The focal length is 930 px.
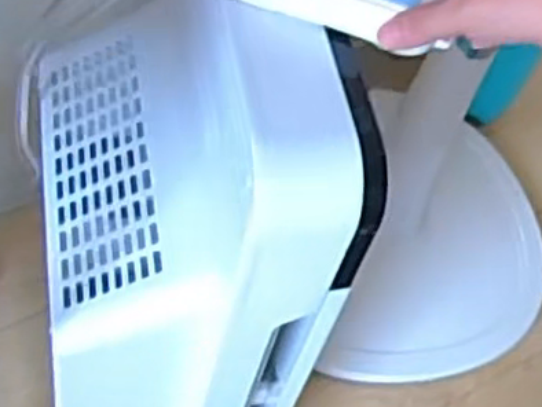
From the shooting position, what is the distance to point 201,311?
632mm

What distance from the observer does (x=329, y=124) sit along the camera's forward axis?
1.653ft

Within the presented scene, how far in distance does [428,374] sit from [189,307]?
49.4cm

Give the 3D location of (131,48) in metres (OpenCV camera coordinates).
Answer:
(-0.110, -0.122, 0.721)

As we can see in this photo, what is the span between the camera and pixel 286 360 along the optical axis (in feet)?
2.39

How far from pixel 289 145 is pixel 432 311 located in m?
0.62

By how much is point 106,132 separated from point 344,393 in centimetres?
47.1

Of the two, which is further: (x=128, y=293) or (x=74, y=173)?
(x=74, y=173)

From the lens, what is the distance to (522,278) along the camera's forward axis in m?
1.15

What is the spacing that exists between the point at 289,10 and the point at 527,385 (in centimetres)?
69.2

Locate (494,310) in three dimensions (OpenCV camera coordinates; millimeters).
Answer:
(260, 124, 1114)

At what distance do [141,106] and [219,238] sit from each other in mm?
137

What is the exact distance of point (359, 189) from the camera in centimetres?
51.4

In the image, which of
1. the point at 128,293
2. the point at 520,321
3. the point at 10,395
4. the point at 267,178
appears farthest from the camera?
the point at 520,321

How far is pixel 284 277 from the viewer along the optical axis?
0.55m

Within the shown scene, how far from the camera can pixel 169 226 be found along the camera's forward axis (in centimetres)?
63.1

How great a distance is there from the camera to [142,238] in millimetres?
633

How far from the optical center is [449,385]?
1.06 m

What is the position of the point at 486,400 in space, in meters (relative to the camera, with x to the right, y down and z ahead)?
(0.239, 0.219, 1.069)

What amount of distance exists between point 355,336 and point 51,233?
0.45 meters

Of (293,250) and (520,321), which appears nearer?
(293,250)

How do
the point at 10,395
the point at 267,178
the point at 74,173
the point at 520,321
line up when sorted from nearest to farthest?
the point at 267,178
the point at 74,173
the point at 10,395
the point at 520,321

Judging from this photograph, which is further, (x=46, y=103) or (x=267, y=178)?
(x=46, y=103)
